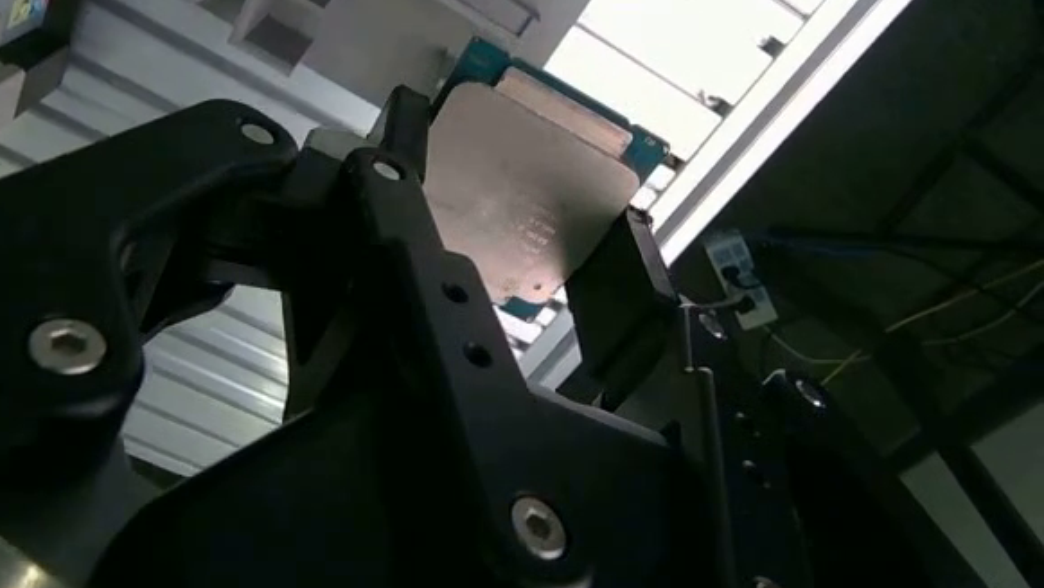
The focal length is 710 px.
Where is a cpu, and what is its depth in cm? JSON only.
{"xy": [527, 187], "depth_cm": 14.0}
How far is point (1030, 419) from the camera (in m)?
1.17
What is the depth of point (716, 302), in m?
1.45
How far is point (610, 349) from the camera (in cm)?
13.2
